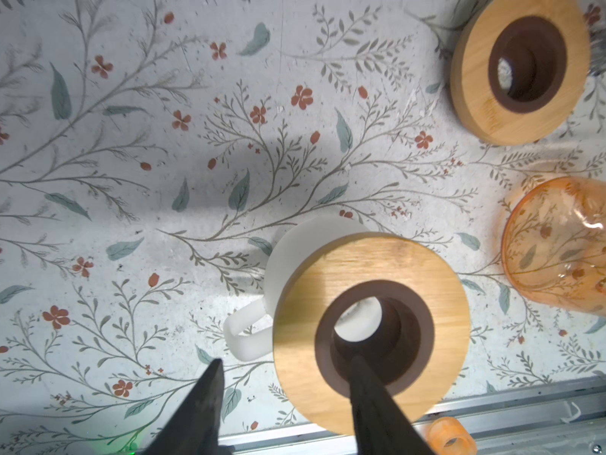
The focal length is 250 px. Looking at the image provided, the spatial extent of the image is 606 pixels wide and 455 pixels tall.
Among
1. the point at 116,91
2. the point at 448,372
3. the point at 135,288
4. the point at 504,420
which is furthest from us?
the point at 504,420

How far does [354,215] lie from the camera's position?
0.219 meters

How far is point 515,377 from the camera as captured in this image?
10.68 inches

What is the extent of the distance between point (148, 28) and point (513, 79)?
0.284m

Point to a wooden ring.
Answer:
(375, 259)

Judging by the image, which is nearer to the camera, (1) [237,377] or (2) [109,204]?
(2) [109,204]

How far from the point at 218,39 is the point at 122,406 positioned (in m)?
0.294

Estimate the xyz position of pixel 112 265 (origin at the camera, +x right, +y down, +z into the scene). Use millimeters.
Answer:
(-153, 28, 195)

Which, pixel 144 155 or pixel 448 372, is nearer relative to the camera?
pixel 448 372

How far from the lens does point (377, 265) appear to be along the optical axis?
12.1 cm

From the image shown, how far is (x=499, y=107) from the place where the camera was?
19.5 centimetres

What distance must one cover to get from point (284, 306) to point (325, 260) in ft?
0.090

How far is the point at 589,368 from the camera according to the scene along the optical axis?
282 millimetres

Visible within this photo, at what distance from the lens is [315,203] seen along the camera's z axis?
0.213 meters

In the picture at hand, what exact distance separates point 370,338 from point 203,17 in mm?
232

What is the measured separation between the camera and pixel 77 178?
18.1cm

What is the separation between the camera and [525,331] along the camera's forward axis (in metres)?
0.264

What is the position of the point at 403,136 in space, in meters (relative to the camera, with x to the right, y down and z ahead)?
(0.081, -0.069, 0.215)

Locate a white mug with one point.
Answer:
[296, 252]
